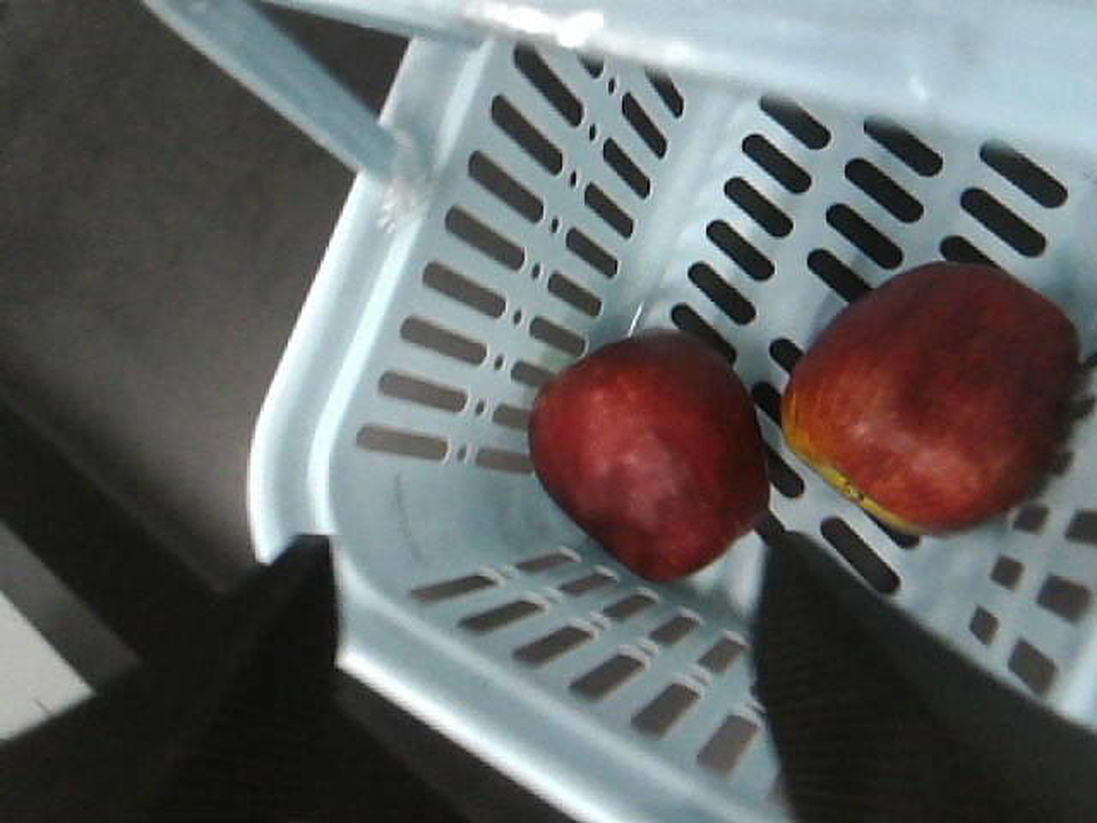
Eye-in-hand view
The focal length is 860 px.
What width must the gripper clear to close on the dark red apple @ (x=645, y=438) in mm?
roughly 69 millimetres
Depth reading at the dark red apple @ (x=645, y=438) in mm?
It's 257 millimetres away.
